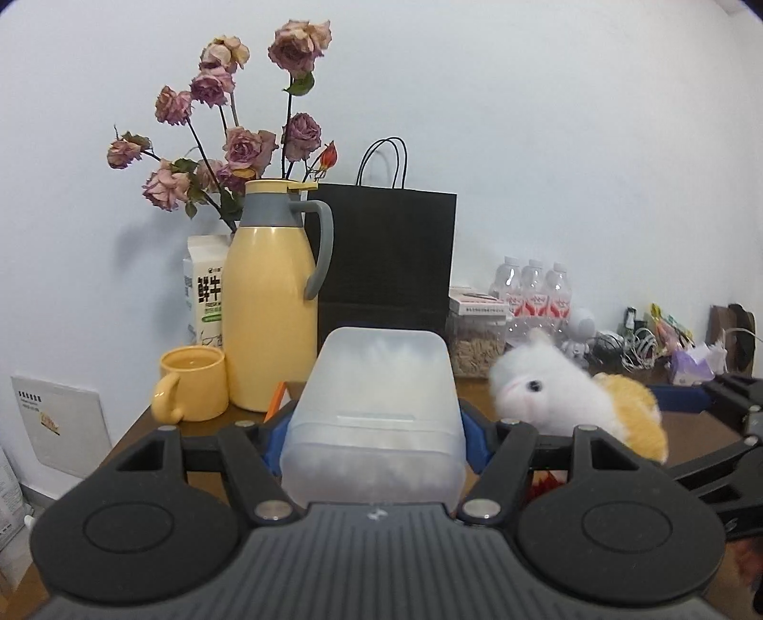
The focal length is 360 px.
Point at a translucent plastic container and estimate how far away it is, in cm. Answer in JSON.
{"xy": [375, 427], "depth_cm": 11.0}
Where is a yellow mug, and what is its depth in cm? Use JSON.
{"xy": [191, 388], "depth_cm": 40.4}
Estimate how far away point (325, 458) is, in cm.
10.1
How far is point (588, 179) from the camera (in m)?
0.697
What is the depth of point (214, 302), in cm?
51.1
